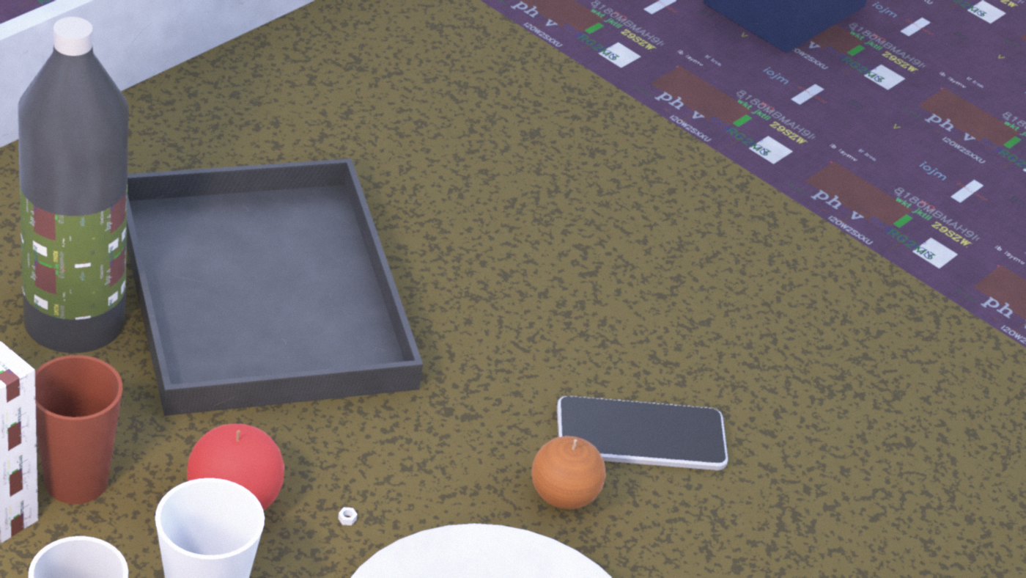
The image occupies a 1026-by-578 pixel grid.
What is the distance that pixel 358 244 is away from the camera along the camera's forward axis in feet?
6.61

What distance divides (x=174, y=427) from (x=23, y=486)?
172 mm

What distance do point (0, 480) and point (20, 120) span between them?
293 millimetres

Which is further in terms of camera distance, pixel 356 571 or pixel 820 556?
pixel 820 556

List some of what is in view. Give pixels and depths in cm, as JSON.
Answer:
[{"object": "phone", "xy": [646, 431], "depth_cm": 187.0}, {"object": "tray", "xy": [265, 287], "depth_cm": 195.3}]

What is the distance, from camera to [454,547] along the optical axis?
1.73 metres

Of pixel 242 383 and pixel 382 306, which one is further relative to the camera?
pixel 382 306

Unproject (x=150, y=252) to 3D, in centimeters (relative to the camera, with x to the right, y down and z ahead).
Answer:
(-33.1, -3.3, 196.7)

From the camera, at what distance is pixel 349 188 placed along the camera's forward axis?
205.5cm

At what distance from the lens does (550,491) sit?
177.1cm

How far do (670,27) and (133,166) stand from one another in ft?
5.46

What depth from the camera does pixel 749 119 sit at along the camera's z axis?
3406 millimetres

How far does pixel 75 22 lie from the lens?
1.70 m

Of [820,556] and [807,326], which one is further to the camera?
[807,326]

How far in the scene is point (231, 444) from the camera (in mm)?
1708

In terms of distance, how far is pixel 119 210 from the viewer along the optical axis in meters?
1.79

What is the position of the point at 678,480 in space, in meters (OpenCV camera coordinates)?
(0.142, 0.164, 1.842)

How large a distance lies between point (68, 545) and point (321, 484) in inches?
10.76
